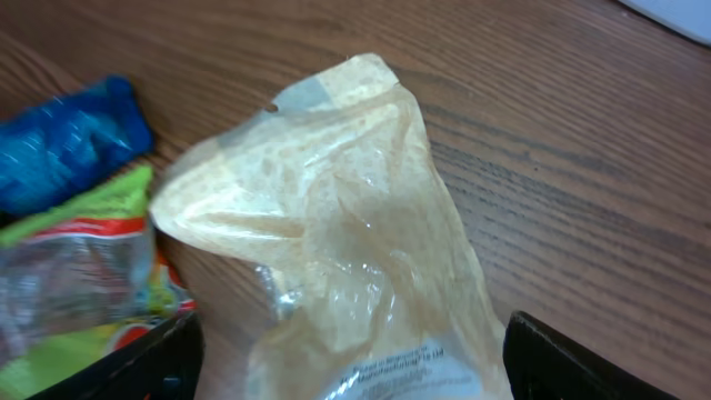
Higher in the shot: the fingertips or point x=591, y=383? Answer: The fingertips
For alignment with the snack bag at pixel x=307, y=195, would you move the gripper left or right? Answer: Left
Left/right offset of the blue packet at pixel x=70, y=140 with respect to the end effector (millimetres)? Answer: Left 161 mm
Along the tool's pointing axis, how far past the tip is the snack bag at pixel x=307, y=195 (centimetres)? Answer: 8.8 cm
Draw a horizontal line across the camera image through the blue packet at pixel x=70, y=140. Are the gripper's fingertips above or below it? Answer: Below
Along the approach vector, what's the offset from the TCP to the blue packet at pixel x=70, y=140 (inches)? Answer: 4.9 in
